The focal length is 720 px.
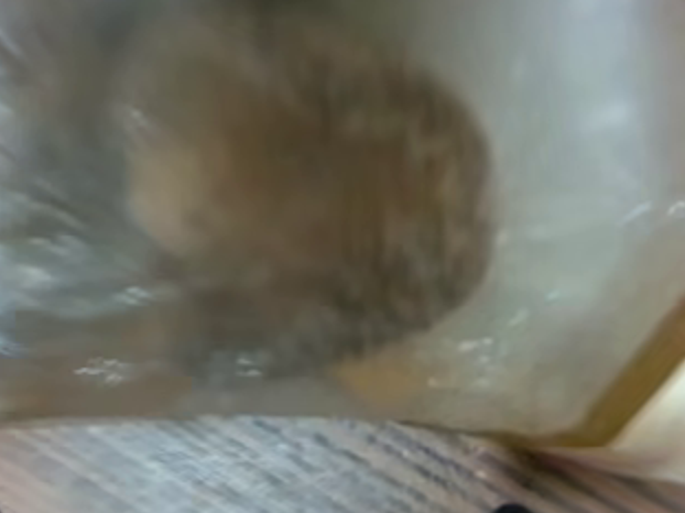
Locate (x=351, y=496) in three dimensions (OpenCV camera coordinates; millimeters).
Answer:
(1, 36, 107)

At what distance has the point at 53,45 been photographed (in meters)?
0.09

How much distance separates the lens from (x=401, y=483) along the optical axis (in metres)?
0.10

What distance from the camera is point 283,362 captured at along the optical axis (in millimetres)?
100

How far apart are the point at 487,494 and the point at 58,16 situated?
0.09 m

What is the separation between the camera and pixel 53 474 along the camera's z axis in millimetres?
114

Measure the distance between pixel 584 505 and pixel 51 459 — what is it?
8.2 cm

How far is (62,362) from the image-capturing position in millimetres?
104

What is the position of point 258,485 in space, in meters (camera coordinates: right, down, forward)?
(-0.013, 0.035, 0.109)

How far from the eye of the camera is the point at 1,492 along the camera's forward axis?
11.7 centimetres

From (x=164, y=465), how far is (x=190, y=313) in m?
0.03

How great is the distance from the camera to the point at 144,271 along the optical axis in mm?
97

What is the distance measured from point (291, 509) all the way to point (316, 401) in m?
0.02

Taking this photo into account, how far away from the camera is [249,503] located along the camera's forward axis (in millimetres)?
110

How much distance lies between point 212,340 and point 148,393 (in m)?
0.01

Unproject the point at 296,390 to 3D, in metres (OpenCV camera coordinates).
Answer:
(-0.007, 0.019, 0.101)

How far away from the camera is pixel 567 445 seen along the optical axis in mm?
98

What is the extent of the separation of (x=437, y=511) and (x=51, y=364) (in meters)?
0.06
